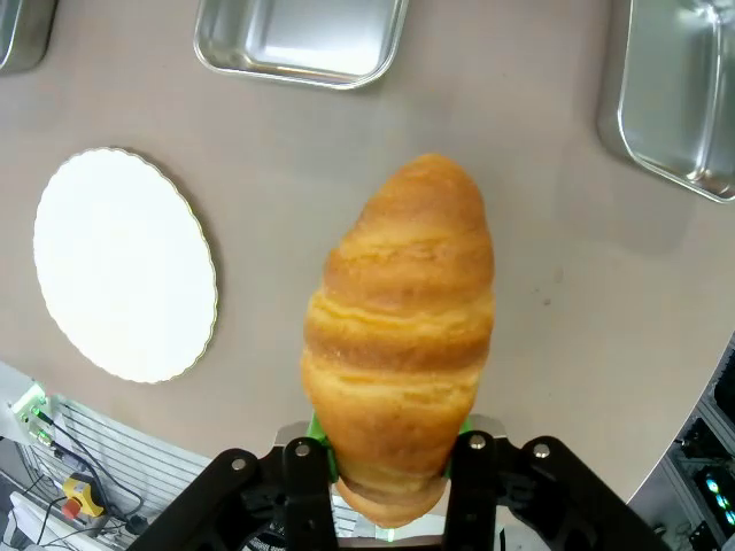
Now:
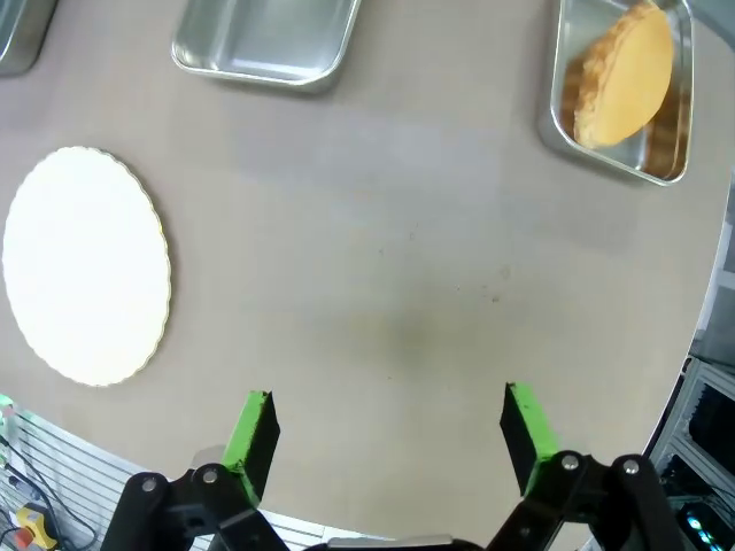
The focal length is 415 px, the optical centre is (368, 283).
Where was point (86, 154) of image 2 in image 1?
[113, 156]
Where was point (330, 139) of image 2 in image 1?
[377, 138]
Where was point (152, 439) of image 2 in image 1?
[202, 428]
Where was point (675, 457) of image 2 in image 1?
[699, 420]
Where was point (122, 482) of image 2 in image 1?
[168, 453]
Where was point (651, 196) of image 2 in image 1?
[703, 203]
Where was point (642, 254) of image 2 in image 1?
[690, 260]
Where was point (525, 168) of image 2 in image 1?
[582, 171]
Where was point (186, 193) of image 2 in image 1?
[225, 195]
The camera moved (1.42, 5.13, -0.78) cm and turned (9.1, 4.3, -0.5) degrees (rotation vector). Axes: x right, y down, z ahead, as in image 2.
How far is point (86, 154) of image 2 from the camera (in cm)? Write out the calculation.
Same point in image 1: (113, 156)
Lens distortion: too large to triangulate
Estimated depth: about 28.8 cm
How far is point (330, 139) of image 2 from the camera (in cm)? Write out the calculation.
Same point in image 1: (377, 138)
Lens distortion: small
With the camera's turn undone = (377, 138) rotated by (-9.1, -4.3, 0.5) degrees = (347, 208)
Disparity in y = 208 - 139 = 69 px
Pixels from centre = 208 - 283 = -75 px
Depth = (focal length * move down - pixels from centre * move ahead) / disparity = (415 * 5.13 - (-75) * (-0.78)) / 69 = (2128.95 - 58.5) / 69 = 2070.45 / 69 = 30.0 cm
